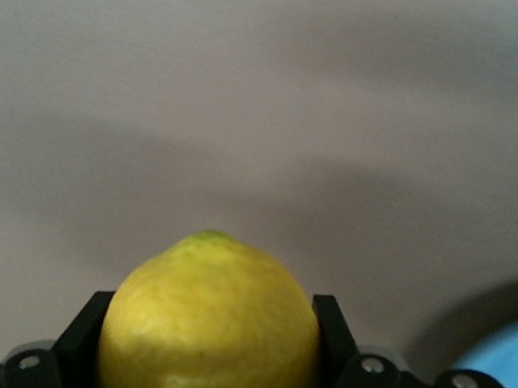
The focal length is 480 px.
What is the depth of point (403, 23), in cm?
20.9
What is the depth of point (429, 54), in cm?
21.2
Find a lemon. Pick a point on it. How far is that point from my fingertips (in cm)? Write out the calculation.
Where the fingertips would meet: pixel (214, 327), depth ≈ 16.4 cm
Lemon: pixel (209, 344), depth ≈ 11.2 cm
Ahead = object depth - fingertip depth = 11.2 - 16.4 = -5.2 cm
Right of the fingertips ≈ 0.2 cm
Down from the fingertips ≈ -1.6 cm
Straight-line distance = √(ahead² + right² + down²) = √((-5.2)² + 0.2² + (-1.6)²) = 5.4 cm
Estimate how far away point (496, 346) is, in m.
0.228
